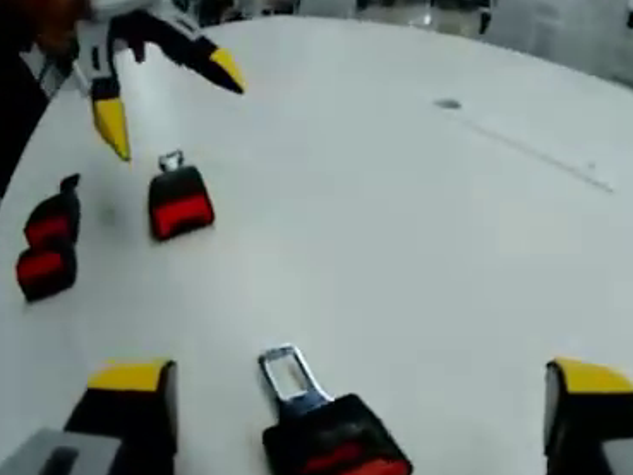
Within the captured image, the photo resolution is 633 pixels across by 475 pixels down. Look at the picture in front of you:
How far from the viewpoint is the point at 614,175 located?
11.59 inches

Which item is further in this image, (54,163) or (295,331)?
(54,163)

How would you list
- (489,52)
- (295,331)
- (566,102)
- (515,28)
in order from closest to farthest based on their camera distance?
(295,331) → (566,102) → (489,52) → (515,28)

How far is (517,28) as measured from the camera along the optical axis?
0.908 meters

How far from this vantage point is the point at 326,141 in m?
0.375

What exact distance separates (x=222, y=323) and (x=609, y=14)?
1262 mm

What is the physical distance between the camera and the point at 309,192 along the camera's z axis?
11.82 inches

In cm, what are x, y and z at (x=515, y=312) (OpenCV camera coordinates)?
(11.6, 4.7, 18.9)

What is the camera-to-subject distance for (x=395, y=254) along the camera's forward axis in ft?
0.778

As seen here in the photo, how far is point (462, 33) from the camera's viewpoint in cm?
408.3

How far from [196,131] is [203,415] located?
0.362 metres

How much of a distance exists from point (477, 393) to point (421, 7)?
20.431 feet

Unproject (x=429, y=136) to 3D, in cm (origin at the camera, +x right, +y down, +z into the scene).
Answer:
(12.4, -11.1, 37.4)

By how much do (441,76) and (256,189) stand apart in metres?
0.452

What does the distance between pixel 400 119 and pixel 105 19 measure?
0.342 m

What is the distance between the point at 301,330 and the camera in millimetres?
196

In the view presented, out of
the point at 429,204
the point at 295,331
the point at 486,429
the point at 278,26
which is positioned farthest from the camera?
the point at 278,26

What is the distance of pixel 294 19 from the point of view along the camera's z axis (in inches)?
54.07

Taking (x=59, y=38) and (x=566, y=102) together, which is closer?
(x=59, y=38)

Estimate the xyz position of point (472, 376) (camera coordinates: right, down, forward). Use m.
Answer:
(0.077, 0.072, 0.163)

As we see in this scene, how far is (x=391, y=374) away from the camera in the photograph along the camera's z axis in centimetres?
17.0

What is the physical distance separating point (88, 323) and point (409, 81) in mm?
558

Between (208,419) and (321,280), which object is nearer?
(208,419)
